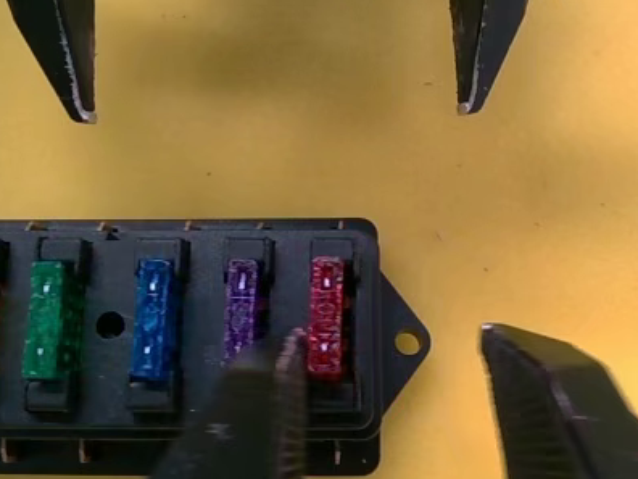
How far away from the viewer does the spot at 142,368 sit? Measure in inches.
4.1 inches.
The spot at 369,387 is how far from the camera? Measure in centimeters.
10.9 centimeters.
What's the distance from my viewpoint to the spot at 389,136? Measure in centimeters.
15.0 centimeters.
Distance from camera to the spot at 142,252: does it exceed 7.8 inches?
No.
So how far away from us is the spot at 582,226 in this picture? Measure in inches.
5.6 inches.
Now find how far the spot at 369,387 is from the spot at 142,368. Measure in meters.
0.039 meters.
